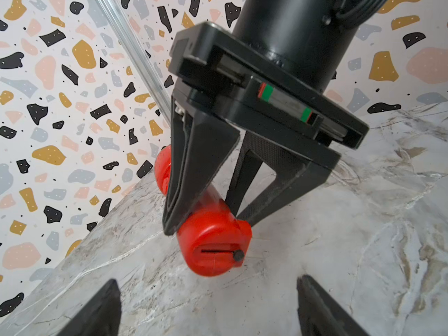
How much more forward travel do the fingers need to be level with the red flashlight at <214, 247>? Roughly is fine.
28 millimetres
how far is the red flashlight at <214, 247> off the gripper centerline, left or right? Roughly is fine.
3 millimetres right
